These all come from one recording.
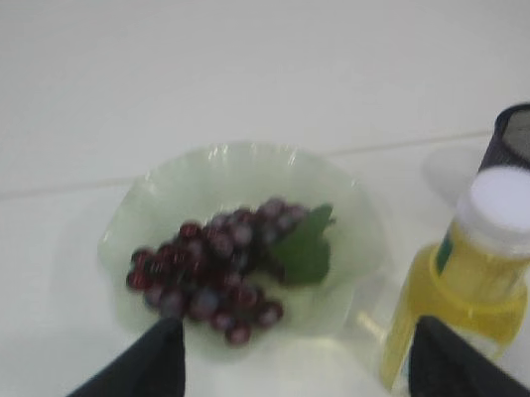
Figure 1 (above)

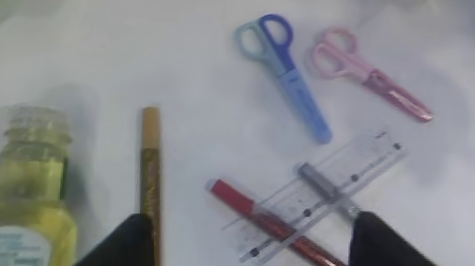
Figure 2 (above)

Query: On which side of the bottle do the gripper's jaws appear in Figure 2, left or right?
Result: right
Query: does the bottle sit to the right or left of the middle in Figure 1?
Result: right
